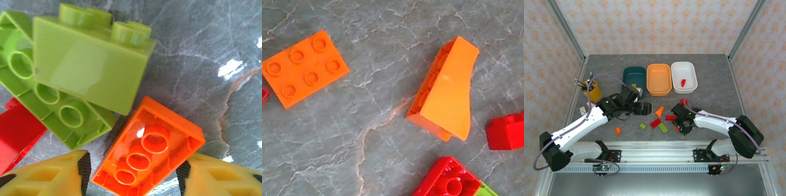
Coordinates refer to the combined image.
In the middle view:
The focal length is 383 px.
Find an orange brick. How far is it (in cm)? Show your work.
Position in the image: (304, 68)
Endpoints: (271, 87), (336, 49)
Span in the image = sqrt((336 - 271)^2 + (87 - 49)^2) = 75 px
True span ≈ 4.7 cm
Distance from the camera = focal length * true span / span in the image = 383 * 4.7 / 75 = 24.0 cm
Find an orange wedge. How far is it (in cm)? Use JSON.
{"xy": [446, 90], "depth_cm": 26.0}
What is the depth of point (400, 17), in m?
0.285
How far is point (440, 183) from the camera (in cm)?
26.8
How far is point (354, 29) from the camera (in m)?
0.272
